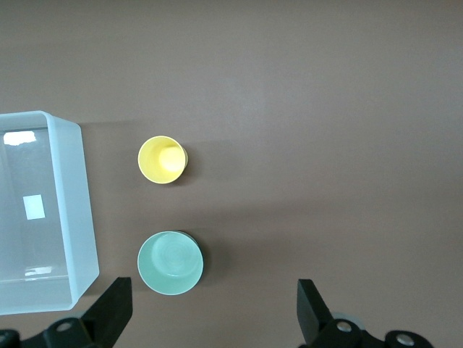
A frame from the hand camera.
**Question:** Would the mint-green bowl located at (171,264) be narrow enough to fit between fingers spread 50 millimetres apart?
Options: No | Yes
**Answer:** No

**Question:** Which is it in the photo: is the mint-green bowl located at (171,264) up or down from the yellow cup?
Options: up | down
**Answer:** down

